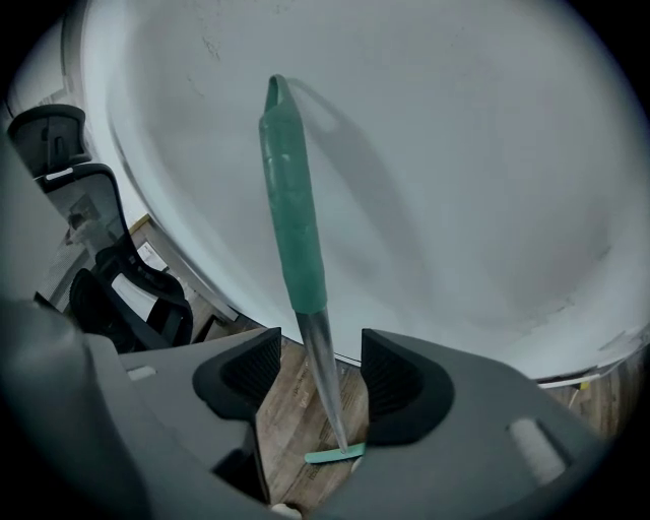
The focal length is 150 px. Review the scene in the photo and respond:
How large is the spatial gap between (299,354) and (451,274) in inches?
27.87

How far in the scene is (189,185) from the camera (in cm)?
14.3

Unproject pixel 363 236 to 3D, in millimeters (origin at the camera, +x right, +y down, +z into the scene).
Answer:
(23, -13, 92)

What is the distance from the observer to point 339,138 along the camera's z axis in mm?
59

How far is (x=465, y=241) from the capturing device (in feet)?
0.208

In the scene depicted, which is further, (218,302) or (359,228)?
(218,302)

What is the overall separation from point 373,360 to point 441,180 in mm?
95

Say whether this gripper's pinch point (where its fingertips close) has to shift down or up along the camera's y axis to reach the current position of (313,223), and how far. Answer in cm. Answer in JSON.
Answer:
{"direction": "up", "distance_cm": 6.6}

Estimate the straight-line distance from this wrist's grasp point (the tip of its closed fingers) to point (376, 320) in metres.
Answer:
0.081

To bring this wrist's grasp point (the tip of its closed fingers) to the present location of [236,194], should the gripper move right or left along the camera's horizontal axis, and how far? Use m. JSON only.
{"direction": "left", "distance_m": 0.074}

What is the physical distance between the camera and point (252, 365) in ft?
0.188

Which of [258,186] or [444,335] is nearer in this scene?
[258,186]

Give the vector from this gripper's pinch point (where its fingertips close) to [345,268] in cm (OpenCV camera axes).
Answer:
(2.3, -4.4, 1.3)

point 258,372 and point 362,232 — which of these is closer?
point 258,372

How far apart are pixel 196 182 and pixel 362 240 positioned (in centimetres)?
18.9

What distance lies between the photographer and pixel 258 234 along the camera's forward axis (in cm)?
15.0

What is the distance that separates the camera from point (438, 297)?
0.317 feet

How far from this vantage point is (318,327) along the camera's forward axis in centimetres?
7.2

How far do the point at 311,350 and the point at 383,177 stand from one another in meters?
0.098

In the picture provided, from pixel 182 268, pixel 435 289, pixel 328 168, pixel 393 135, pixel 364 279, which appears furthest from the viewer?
pixel 182 268

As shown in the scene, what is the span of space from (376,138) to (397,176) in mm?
19

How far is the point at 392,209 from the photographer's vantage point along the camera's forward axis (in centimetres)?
7.2

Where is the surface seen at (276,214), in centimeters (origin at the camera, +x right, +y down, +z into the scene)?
(-1.8, -1.6, 5.4)

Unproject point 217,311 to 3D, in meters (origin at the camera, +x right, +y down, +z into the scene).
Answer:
(-0.718, 0.357, 0.872)

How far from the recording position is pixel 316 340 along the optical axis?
0.248 ft

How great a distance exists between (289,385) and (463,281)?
76.9 centimetres

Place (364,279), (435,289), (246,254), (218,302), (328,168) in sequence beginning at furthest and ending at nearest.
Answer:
(218,302)
(246,254)
(364,279)
(435,289)
(328,168)
